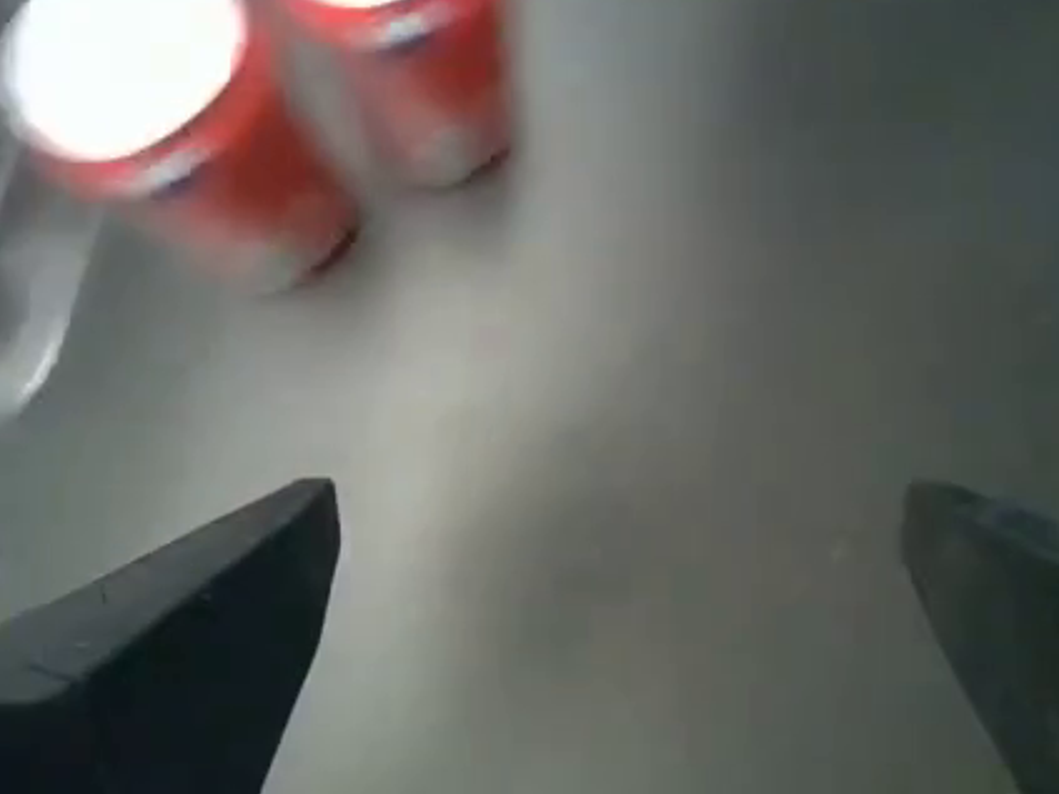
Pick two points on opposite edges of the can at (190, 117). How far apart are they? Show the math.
Physical size ≈ 6.4 cm
Edge pixels: (73, 187), (277, 65)
Size in the image = √((277 - 73)² + (187 - 65)²) = 238 px
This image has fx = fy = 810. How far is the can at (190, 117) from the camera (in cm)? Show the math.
Distance = focal length · physical size / size in the image = 810 · 6.4 / 238 = 21.8 cm
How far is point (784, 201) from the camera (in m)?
0.330
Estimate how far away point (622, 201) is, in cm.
32.9
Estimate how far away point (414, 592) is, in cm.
31.0
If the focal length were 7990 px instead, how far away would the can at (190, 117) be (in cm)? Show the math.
Distance = focal length · physical size / size in the image = 7990 · 6.4 / 238 = 214.9 cm
